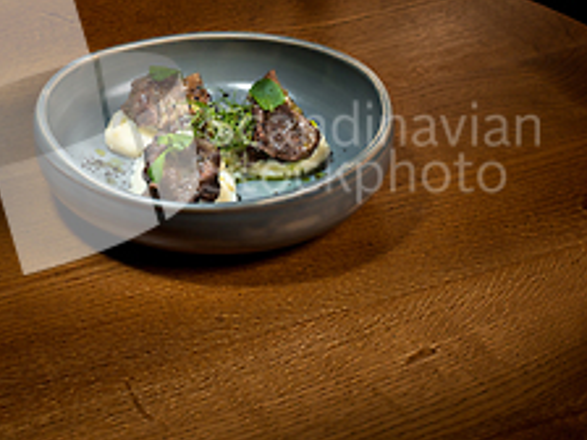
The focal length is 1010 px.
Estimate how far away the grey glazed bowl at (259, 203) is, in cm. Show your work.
Opposite edges: (35, 143), (392, 143)
Real size ≈ 34.2 cm
Size in pixels = 392 - 35 = 357 px
Distance from the camera = focal length · real size / size in pixels = 1010 · 34.2 / 357 = 96.8 cm
